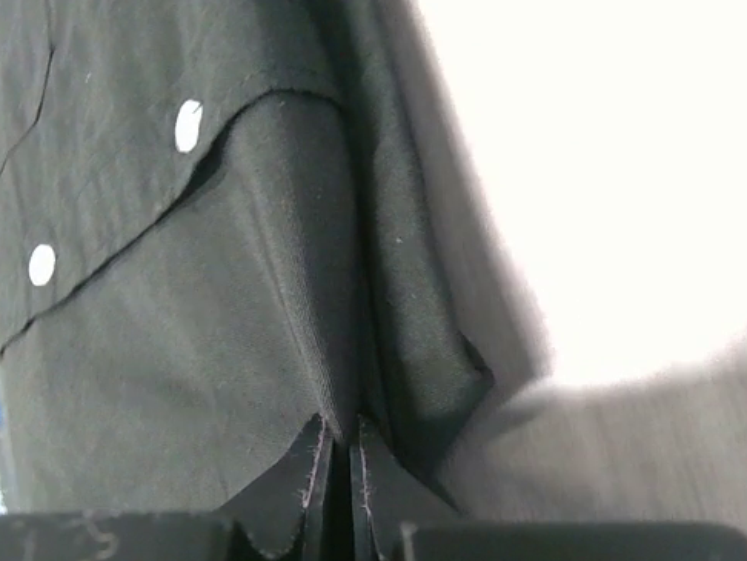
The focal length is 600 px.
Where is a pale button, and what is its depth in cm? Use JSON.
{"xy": [42, 258], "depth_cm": 22.5}
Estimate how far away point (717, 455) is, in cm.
10.2
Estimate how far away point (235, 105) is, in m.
0.136
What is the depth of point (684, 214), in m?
0.100
